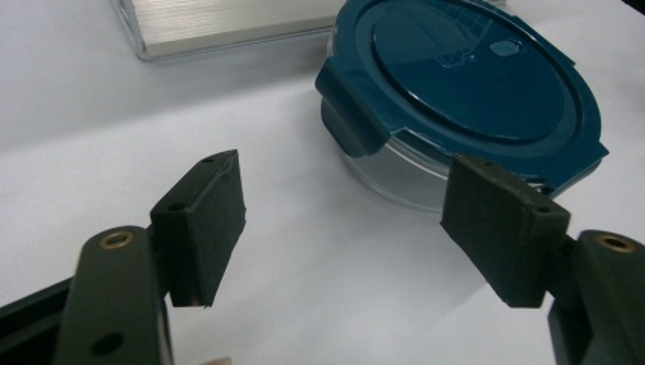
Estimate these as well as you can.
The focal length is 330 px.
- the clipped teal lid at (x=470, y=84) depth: 6 inches
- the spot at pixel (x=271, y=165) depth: 8 inches
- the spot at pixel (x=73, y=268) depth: 6 inches
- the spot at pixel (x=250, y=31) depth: 9 inches
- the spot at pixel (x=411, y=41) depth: 7 inches
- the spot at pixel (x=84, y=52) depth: 8 inches
